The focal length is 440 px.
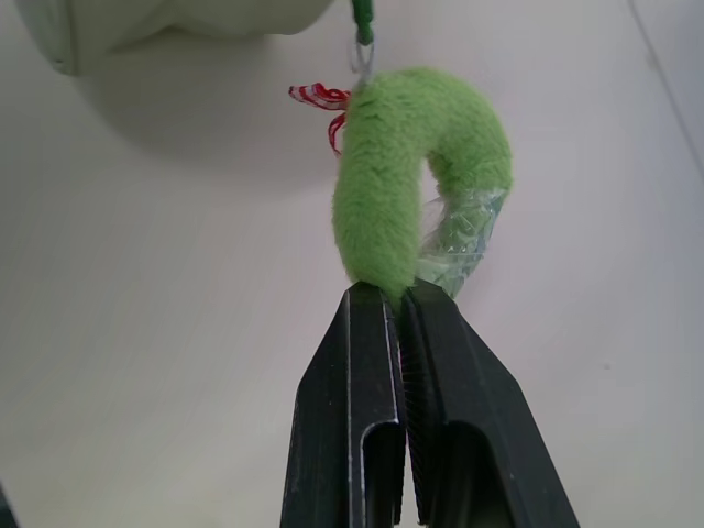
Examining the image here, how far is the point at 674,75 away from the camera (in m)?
0.29

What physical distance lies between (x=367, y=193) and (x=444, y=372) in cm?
3.9

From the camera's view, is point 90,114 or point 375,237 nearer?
point 375,237

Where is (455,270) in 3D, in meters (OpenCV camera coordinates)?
(0.026, 0.002, 0.105)

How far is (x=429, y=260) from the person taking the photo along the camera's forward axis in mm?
99

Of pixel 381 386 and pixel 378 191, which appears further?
pixel 378 191

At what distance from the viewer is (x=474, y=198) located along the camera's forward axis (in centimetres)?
10.5

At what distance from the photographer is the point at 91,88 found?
167 mm

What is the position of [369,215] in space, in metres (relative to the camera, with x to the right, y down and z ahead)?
(0.004, -0.009, 0.086)

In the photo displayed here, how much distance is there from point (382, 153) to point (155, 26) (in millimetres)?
112

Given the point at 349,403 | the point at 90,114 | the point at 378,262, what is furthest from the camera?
the point at 90,114

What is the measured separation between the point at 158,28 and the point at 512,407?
0.16 meters

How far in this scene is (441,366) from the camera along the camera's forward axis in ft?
0.21

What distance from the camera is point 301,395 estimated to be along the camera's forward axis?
63mm

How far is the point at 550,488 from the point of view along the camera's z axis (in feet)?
0.18

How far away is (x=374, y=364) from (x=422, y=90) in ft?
0.19

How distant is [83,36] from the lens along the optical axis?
0.441 feet

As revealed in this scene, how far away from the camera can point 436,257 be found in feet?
0.33

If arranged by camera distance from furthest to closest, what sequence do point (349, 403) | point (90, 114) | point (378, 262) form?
point (90, 114)
point (378, 262)
point (349, 403)

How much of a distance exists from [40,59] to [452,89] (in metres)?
0.16

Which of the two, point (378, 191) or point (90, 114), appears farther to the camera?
point (90, 114)

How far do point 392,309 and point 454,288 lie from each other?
0.03 m

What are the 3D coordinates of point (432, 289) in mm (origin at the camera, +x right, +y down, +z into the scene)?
(17, 5, 85)
